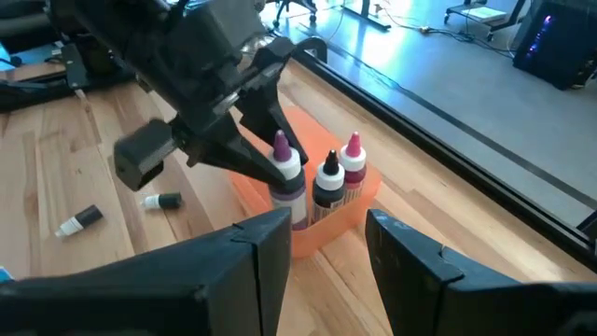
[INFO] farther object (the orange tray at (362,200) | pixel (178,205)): pixel (178,205)
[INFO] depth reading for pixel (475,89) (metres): 2.18
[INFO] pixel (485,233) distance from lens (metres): 0.36
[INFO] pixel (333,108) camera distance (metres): 0.54
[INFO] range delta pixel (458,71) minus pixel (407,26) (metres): -0.61
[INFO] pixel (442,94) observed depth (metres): 2.12
